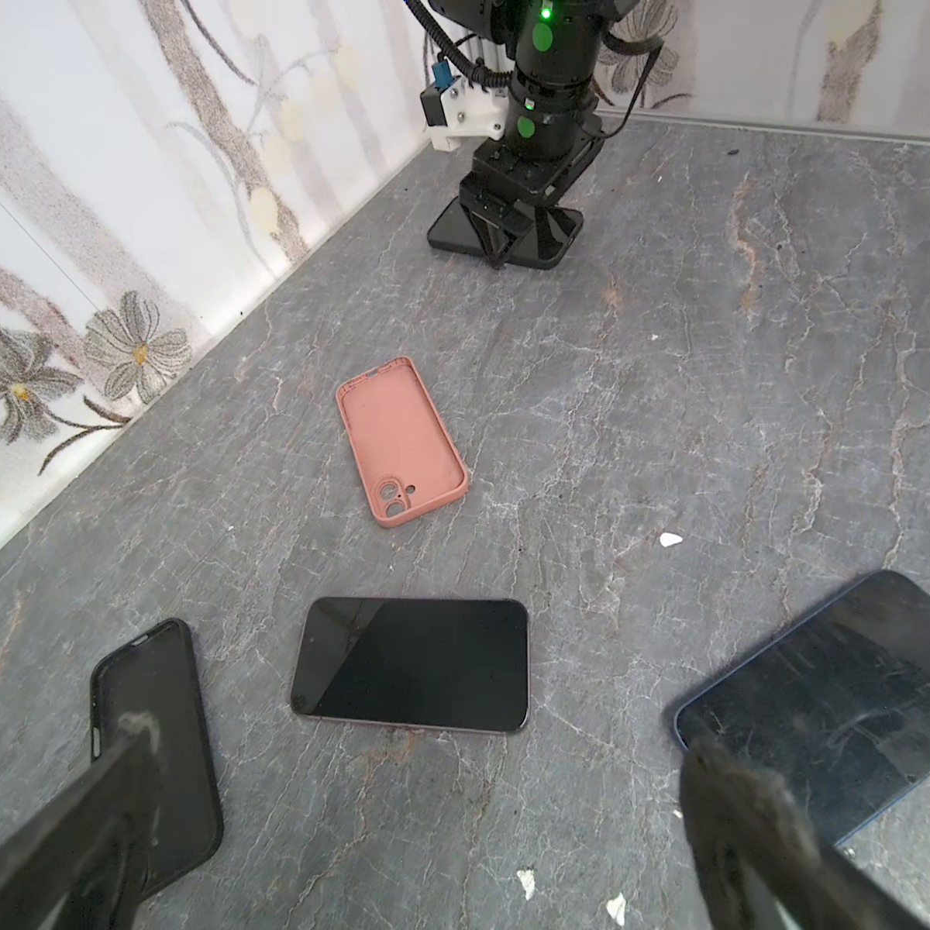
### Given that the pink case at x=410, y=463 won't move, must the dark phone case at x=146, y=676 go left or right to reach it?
right

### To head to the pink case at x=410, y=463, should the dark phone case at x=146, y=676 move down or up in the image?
up

